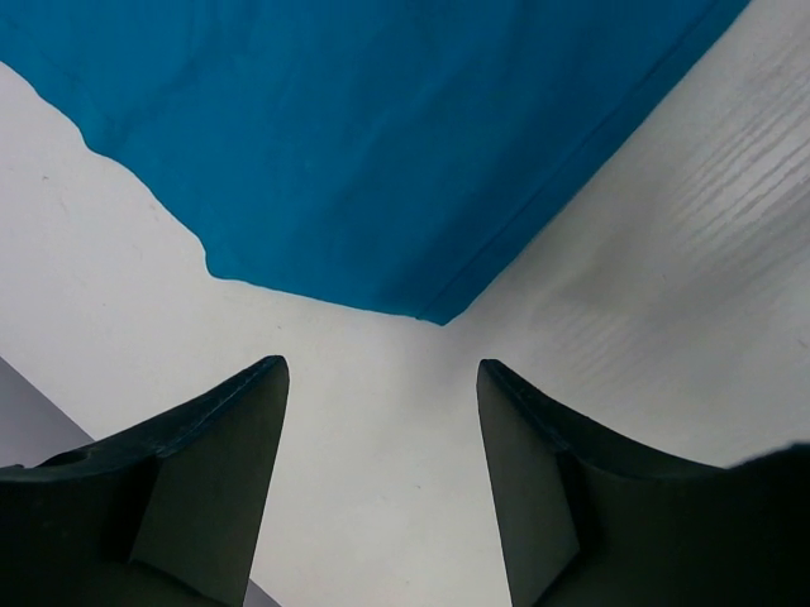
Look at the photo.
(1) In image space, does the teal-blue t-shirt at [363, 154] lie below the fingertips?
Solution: no
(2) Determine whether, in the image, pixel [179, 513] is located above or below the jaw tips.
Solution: below
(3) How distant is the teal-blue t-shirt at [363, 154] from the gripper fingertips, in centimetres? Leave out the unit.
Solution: 7.6
